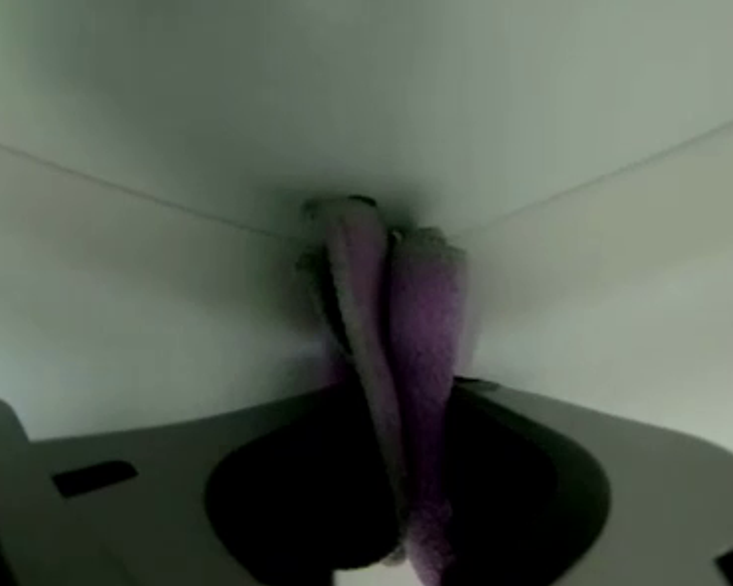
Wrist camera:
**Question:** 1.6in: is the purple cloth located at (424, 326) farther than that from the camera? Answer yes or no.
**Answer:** Yes.

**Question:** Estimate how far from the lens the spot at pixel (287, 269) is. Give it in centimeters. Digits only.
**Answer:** 12.2

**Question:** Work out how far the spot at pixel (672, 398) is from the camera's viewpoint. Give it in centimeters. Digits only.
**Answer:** 7.9

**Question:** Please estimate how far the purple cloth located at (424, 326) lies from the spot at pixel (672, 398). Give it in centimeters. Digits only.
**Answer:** 10.3

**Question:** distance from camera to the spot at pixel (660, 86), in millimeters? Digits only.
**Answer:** 46

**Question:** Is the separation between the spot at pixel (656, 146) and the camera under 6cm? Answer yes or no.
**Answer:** No.

